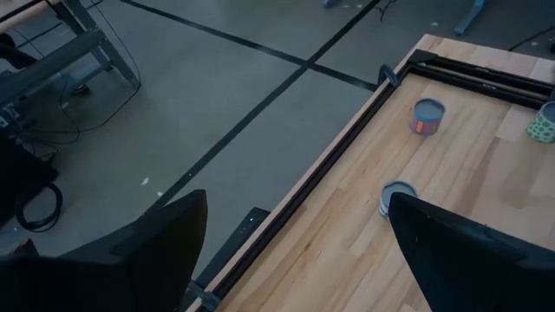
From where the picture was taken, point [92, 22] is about 227.0 cm away.
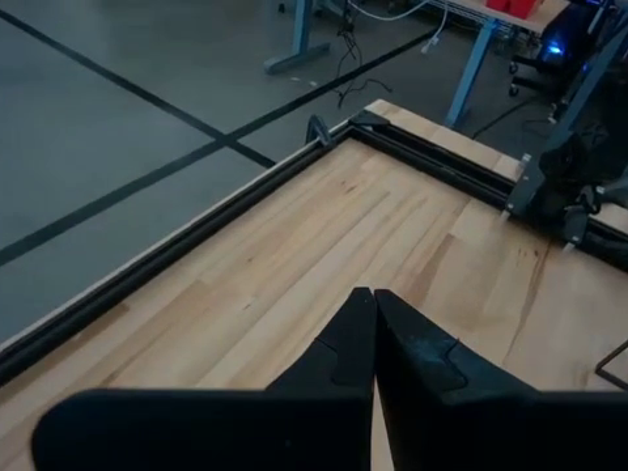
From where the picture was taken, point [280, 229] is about 59.9 cm away.
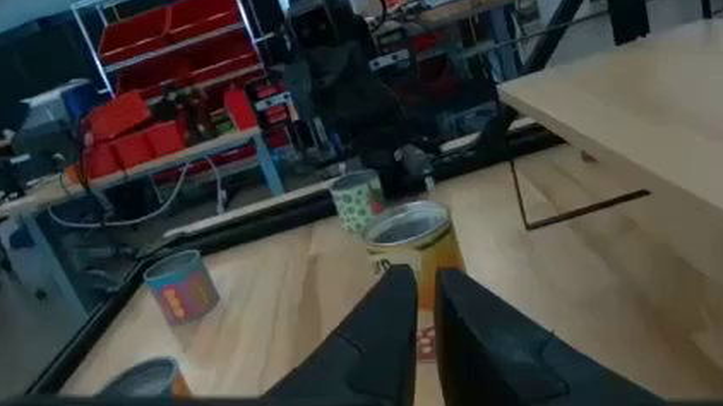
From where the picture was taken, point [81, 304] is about 318.9 cm away.
